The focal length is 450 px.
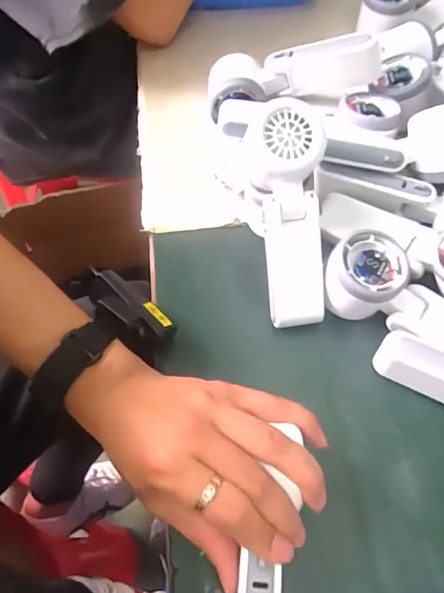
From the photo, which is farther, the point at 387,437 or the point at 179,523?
the point at 387,437

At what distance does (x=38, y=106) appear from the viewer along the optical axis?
694mm

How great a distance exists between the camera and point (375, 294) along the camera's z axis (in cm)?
32.3

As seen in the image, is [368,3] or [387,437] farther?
[368,3]

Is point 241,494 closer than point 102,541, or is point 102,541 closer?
point 241,494

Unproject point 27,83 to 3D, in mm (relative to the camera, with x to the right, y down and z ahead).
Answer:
(-291, -317, 668)

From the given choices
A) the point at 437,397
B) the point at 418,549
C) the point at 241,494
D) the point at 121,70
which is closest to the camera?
the point at 241,494

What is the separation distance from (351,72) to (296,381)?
28.4 cm

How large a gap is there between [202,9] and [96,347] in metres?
0.51

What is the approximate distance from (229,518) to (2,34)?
68.6 cm

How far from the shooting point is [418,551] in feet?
0.96

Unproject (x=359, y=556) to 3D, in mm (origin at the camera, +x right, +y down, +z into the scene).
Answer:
(90, 170, 294)

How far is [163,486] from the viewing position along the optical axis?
0.23 metres

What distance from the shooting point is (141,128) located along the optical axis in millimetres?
491

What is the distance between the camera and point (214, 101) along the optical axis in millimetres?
448

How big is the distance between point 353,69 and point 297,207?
0.553ft

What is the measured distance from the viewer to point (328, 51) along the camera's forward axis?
40.0 cm

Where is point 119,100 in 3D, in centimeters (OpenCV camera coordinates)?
(-15.5, -29.6, 67.8)

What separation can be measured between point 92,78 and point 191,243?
39.1 centimetres

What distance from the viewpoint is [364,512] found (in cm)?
30.6

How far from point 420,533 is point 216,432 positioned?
0.17 m

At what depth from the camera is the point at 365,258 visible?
0.34m

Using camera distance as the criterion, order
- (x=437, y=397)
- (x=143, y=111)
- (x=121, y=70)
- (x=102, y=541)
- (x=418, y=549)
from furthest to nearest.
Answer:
1. (x=102, y=541)
2. (x=121, y=70)
3. (x=143, y=111)
4. (x=437, y=397)
5. (x=418, y=549)
